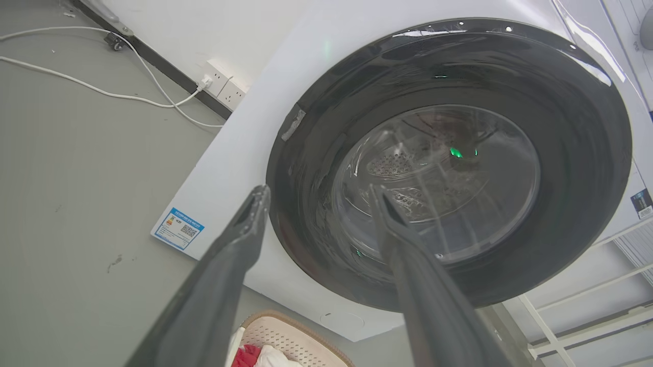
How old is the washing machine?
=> The photo doesn't show how old the washing machine is, so I can't tell.
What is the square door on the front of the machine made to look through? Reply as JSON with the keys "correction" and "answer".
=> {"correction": "The door is round, not square.", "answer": "It lets you look into the drum."}
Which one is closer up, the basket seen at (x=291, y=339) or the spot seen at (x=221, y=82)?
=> basket
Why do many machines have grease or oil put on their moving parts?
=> Grease or oil cuts down friction, so the parts move smoothly and wear out more slowly.
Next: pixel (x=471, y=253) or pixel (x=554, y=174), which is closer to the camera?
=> pixel (x=554, y=174)
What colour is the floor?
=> Grey
